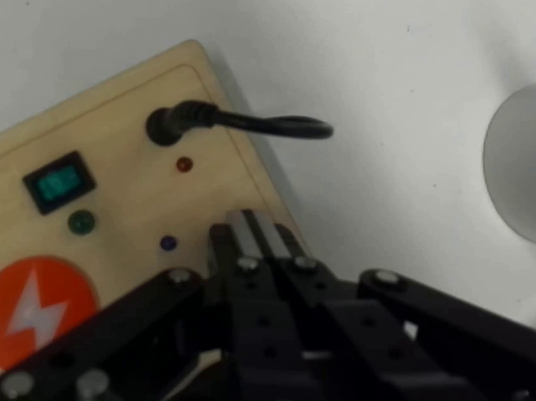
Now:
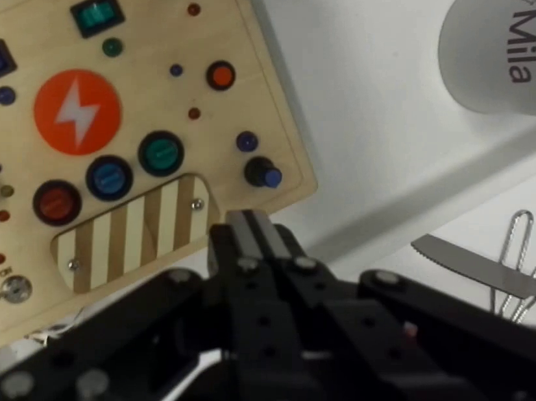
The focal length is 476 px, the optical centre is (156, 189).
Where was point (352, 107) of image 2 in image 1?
[393, 253]
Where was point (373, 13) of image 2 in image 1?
[398, 141]
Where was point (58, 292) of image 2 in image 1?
out of view
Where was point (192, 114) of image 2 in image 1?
hidden
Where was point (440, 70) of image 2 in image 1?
[490, 198]
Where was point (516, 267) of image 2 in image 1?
out of view
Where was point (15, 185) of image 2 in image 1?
out of view
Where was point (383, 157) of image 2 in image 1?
hidden
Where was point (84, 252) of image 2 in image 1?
out of view
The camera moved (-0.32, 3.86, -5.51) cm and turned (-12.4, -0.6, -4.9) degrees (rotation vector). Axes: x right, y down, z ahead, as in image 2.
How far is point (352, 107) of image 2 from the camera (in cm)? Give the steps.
In image 1: (393, 253)
Lens distortion: small
Corrected for the turn = (393, 253) rotated by (12.4, 0.6, 4.9) degrees = (395, 170)
Shift in y = 170 - 107 = 63 px
Pixels from centre = 170 - 189 = -19 px
Depth = (focal length * move down - pixels from centre * move ahead) / shift = (476 * 3.86 - (-19) * (-5.51)) / 63 = (1837.36 - 104.69) / 63 = 1732.67 / 63 = 27.5 cm
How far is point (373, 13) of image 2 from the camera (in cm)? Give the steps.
In image 1: (398, 141)
Lens distortion: small
Corrected for the turn = (398, 141) rotated by (12.4, 0.6, 4.9) degrees = (423, 55)
Shift in x = 423 - 373 = 50 px
Pixels from centre = 423 - 156 = 267 px
Depth = (focal length * move right - pixels from centre * move ahead) / shift = (476 * (-0.32) - 267 * (-5.51)) / 50 = (-152.32 - (-1471.17)) / 50 = 1318.85 / 50 = 26.4 cm
